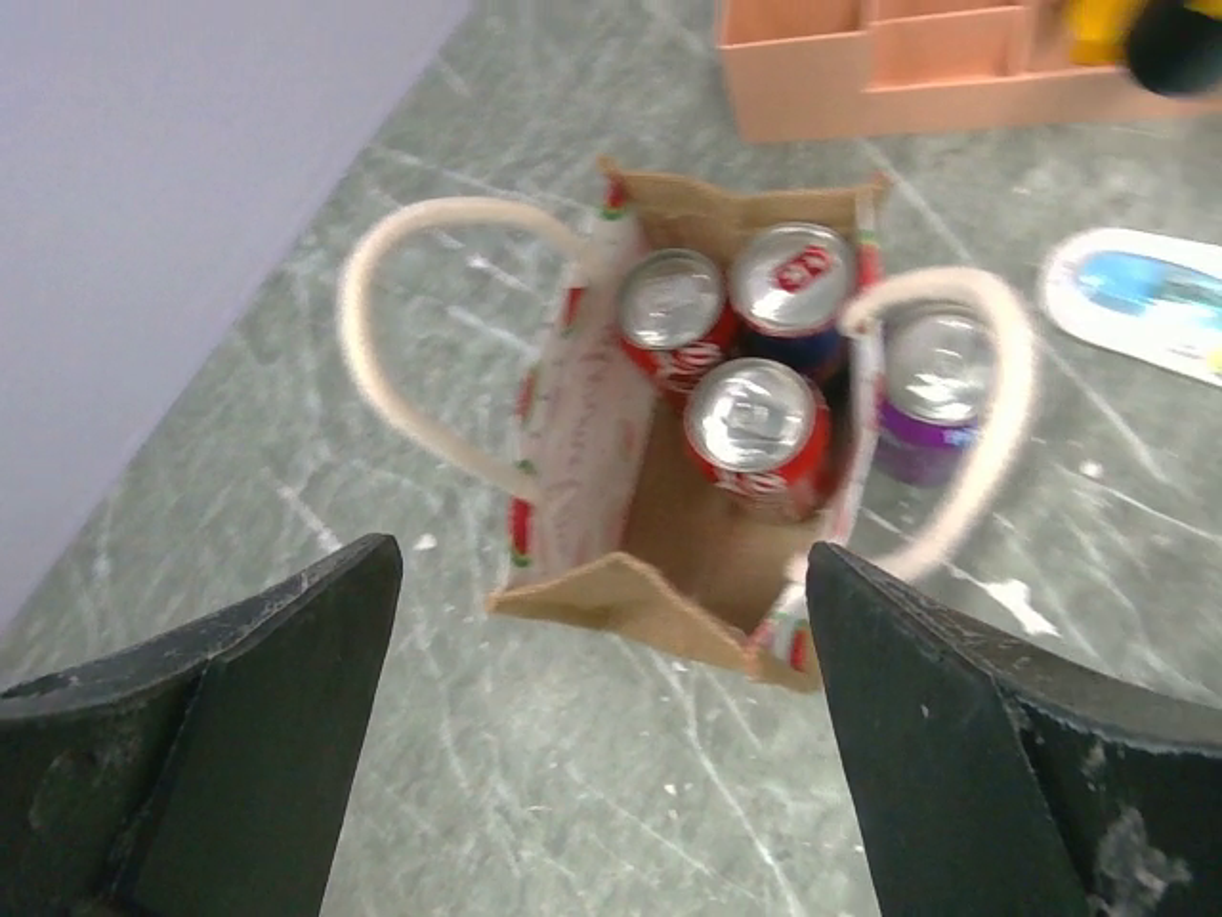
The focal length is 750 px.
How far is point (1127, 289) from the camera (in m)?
0.394
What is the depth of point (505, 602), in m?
0.321
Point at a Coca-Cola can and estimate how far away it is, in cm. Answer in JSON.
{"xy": [676, 316], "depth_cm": 36.1}
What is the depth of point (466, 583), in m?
0.489
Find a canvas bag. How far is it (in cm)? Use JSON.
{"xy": [608, 463], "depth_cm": 43.2}
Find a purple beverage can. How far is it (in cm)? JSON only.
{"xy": [940, 352], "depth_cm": 32.1}
